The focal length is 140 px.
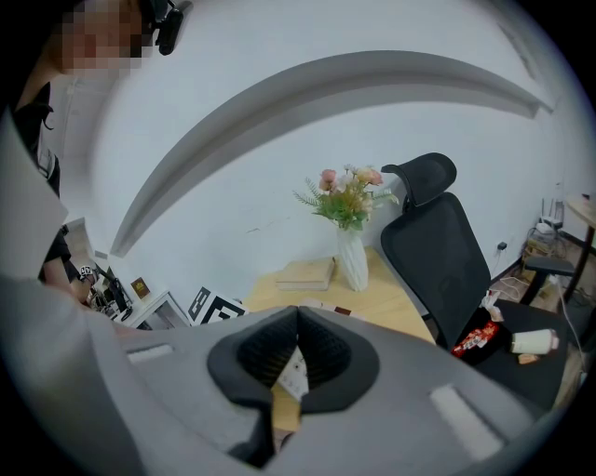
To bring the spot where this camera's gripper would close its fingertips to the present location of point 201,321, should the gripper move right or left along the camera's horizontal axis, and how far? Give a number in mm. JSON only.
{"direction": "left", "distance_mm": 129}

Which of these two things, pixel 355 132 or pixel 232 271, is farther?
pixel 232 271

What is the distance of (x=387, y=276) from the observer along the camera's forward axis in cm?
41.2

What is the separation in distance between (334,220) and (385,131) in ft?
1.60

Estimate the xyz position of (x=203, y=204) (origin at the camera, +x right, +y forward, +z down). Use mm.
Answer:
(-534, 689, -180)

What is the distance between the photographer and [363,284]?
39.1 centimetres

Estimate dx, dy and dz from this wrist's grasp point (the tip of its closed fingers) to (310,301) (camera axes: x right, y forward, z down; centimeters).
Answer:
(3.9, 25.7, 12.4)

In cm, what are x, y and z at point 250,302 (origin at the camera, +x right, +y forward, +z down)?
(-21.4, 56.6, 28.9)

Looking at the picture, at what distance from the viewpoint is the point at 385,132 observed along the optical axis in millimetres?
452

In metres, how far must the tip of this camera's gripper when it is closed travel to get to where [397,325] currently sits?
0.32

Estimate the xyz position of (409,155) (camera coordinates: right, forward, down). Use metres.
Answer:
(0.477, 0.463, -0.353)

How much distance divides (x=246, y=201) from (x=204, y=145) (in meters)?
0.38

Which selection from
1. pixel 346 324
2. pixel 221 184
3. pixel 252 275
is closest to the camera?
pixel 346 324

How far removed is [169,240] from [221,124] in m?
0.89

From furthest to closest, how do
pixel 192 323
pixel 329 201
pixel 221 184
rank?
pixel 221 184
pixel 329 201
pixel 192 323

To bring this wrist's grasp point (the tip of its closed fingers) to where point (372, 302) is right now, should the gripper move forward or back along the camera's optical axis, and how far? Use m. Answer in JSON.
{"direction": "forward", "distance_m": 0.243}

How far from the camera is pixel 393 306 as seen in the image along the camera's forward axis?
308 mm

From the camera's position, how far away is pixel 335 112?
457mm

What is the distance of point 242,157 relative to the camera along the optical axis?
57.5 cm

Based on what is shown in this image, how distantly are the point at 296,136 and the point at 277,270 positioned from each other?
2.167 ft

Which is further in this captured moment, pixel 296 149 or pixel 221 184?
pixel 221 184

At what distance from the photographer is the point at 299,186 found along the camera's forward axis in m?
0.59

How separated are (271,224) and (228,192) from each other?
27.3cm

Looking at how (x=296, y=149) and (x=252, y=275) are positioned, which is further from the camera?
(x=252, y=275)

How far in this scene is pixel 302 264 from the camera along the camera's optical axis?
622mm

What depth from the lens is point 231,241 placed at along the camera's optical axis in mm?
738

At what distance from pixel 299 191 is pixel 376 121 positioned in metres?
0.46
